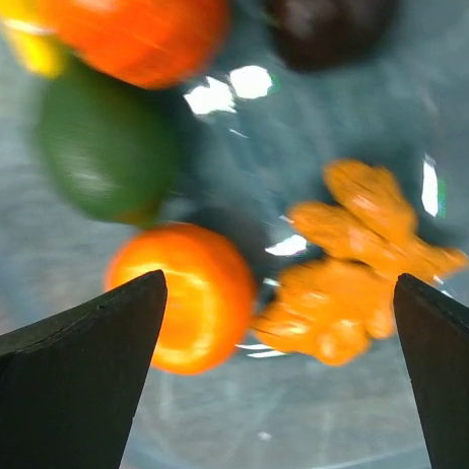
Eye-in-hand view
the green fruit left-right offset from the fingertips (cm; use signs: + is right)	-7.7
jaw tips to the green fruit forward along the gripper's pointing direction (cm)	6.2
